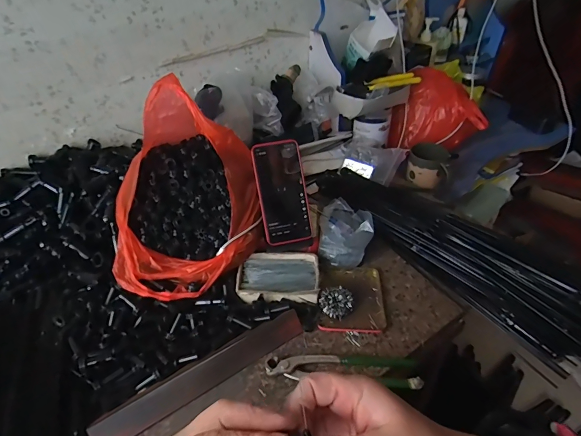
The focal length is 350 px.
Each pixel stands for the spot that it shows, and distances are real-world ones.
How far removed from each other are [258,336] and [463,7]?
3.760ft

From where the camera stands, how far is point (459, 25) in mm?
1105

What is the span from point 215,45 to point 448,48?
0.749m

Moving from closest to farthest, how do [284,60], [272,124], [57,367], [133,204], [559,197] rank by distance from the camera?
1. [57,367]
2. [133,204]
3. [272,124]
4. [284,60]
5. [559,197]

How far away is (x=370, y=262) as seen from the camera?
0.623 meters

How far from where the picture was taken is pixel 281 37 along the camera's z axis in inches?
33.37

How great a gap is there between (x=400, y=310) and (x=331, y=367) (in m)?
0.146

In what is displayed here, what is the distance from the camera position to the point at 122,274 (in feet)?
1.656

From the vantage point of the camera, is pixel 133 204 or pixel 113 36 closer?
pixel 133 204

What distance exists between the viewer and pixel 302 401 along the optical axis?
22.9 cm

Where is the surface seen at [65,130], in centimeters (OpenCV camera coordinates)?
(-44.7, -17.3, 70.3)

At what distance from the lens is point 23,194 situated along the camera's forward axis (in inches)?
24.92

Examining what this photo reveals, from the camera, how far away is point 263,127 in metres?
0.824

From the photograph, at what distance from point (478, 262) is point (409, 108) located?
50.8cm

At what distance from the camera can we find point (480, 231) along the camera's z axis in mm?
625

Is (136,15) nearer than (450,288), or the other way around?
(450,288)

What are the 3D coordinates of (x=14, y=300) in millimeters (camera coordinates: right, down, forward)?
(-402, 120, 516)

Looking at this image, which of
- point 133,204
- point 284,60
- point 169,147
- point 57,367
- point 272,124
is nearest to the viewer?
point 57,367

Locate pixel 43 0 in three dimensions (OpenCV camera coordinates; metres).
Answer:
(-0.406, -0.358, 0.584)

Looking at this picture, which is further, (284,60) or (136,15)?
(284,60)

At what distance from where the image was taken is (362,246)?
0.596 meters

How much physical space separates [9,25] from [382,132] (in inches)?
29.97

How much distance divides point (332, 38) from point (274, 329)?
76.1 centimetres
